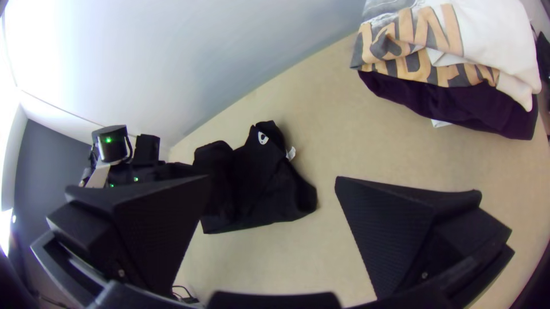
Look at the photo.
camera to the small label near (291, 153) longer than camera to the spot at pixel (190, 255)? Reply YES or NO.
NO.
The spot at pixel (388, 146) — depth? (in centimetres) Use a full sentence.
The z-distance from the camera to the spot at pixel (388, 146) is 27.6 cm.
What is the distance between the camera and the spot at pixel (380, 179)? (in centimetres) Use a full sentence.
The camera sees the spot at pixel (380, 179) at a depth of 27.0 cm.
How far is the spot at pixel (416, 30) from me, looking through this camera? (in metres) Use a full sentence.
From the lens, the spot at pixel (416, 30) is about 0.145 m away.
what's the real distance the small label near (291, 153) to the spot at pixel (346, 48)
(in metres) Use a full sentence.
distance from the small label near (291, 153) to the spot at pixel (346, 48) is roughly 0.255 m
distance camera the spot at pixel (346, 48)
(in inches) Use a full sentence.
The estimated depth of the spot at pixel (346, 48) from the camera is 15.0 in.
